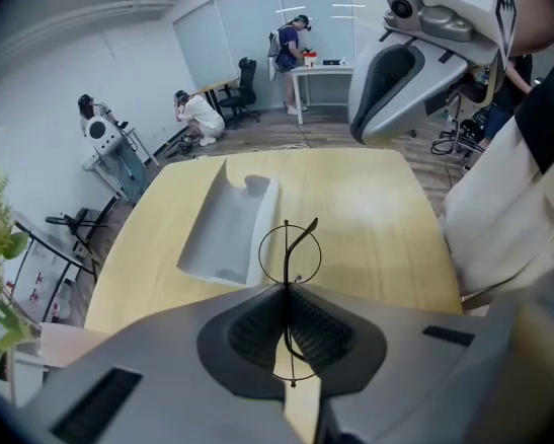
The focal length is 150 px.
The point at (256, 96) — depth?

approx. 2.44m

What distance separates the point at (402, 285) from the camera?

approx. 0.14m

closest to cam between the point at (270, 244) and the point at (344, 105)?

the point at (270, 244)

Which of these is closer to the viewer: the point at (207, 109) or the point at (293, 200)?

the point at (293, 200)

Estimate the camera's range to the point at (198, 127).

approx. 1.94m

